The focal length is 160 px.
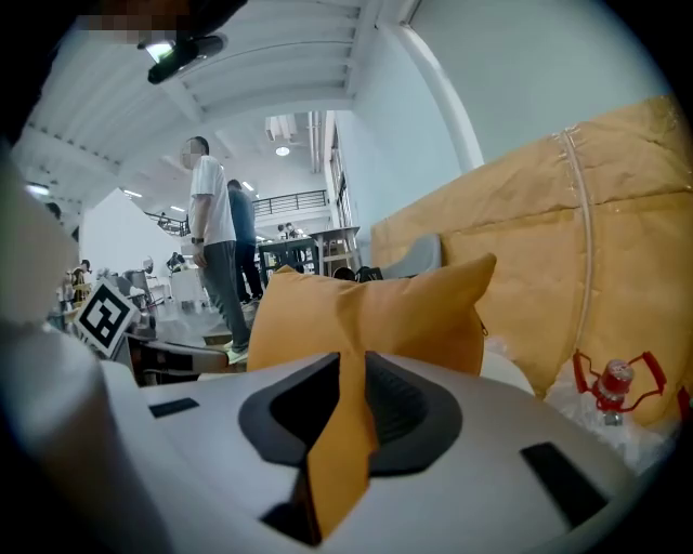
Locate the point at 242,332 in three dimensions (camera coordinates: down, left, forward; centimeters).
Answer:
(46.7, 79.6, 107.0)

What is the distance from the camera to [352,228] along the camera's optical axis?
5.977 ft

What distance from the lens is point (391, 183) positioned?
122.9cm

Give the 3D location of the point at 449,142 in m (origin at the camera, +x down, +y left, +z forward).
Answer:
(-0.606, -0.482, 0.568)

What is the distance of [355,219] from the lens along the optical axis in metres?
2.630

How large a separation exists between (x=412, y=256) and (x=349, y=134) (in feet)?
7.754

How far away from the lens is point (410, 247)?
95.4 centimetres

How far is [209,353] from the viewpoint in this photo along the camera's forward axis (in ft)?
0.485

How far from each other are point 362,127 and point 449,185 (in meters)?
1.607

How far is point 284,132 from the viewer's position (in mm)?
4336

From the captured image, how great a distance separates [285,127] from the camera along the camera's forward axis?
163.63 inches

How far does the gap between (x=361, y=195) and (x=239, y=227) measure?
5.220ft

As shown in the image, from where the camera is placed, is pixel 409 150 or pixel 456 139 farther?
pixel 409 150

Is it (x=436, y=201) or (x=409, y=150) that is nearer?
(x=436, y=201)

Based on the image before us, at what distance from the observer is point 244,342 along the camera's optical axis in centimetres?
107.9

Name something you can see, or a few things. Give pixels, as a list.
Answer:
- tan wrapped panel [562,250]
- cushion [369,314]

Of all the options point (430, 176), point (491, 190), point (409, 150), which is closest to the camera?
point (491, 190)

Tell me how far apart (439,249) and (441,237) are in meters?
0.095
